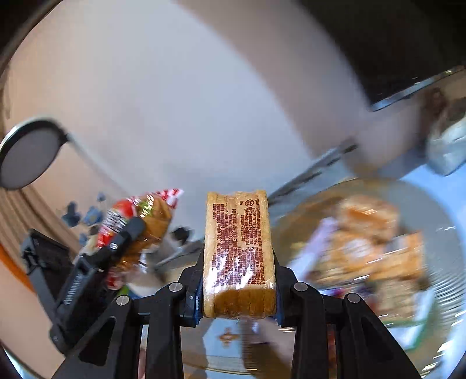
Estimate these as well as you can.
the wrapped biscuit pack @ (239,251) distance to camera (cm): 8
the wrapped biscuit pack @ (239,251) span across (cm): 3
